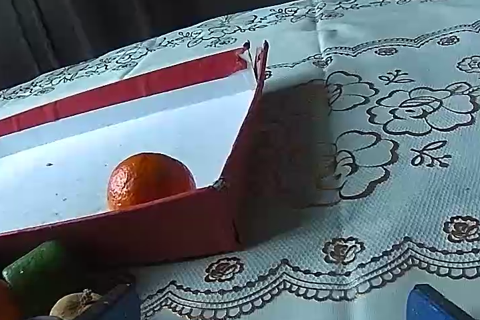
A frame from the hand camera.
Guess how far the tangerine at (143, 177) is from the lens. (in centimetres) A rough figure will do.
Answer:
Around 22 cm.
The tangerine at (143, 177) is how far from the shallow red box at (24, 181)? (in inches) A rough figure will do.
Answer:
Around 7 in.
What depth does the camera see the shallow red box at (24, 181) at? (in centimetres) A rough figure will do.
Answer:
Around 35 cm.
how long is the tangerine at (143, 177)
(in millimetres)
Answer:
Around 38 mm.
